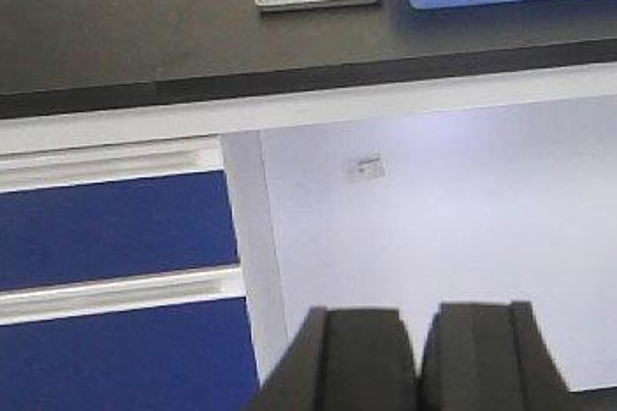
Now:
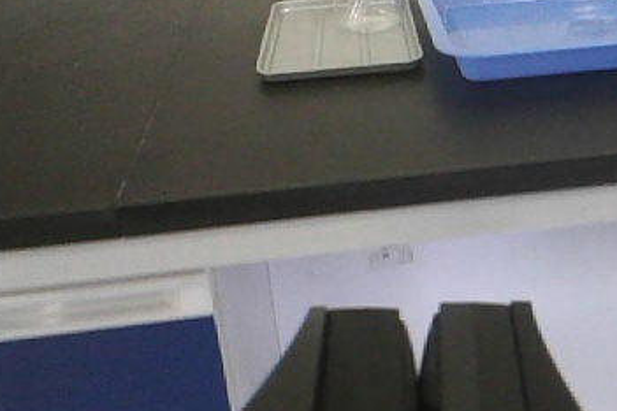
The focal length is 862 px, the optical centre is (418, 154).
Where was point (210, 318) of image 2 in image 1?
[221, 172]
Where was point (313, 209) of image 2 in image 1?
[296, 86]
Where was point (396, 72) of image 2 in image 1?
[362, 5]
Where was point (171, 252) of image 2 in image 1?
[194, 118]
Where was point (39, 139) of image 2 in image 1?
[94, 47]
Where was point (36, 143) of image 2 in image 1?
[92, 49]
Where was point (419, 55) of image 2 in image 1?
out of view
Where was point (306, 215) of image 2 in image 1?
[291, 90]
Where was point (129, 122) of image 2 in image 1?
[160, 36]
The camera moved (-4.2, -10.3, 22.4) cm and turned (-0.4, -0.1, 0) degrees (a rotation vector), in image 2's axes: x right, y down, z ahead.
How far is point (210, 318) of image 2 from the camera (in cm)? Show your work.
In image 1: (221, 172)
Lens distortion: small
Corrected for the turn = (221, 172) rotated by (0.4, 0.1, 0) degrees = (223, 166)
Disparity in y = 166 − 318 = -152 px
Pixels from centre = 166 − 154 = 12 px
Depth = (focal length × move down − pixels from centre × move ahead) ÷ disparity = (862 × (-10.3) − 12 × 22.4) ÷ (-152) = (-8878.6 − 268.8) ÷ (-152) = -9147.4 ÷ (-152) = 60.2 cm
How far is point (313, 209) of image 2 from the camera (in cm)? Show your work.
In image 1: (296, 86)
Lens distortion: small
Corrected for the turn = (296, 86) rotated by (0.4, 0.1, 0) degrees = (297, 80)
Disparity in y = 80 − 209 = -129 px
Pixels from centre = 80 − 154 = -74 px
Depth = (focal length × move down − pixels from centre × move ahead) ÷ disparity = (862 × (-10.3) − (-74) × 22.4) ÷ (-129) = (-8878.6 − (-1657.6)) ÷ (-129) = -7221 ÷ (-129) = 56.0 cm
